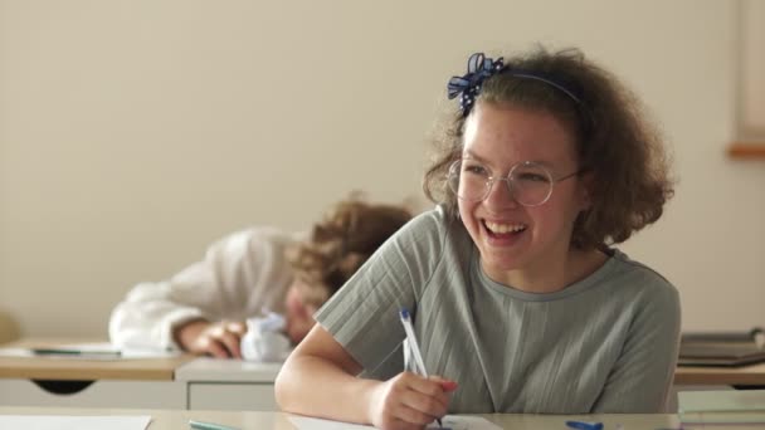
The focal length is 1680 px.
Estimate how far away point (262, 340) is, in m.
2.752
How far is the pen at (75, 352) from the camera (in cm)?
277.3
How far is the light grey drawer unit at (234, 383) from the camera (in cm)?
256.9
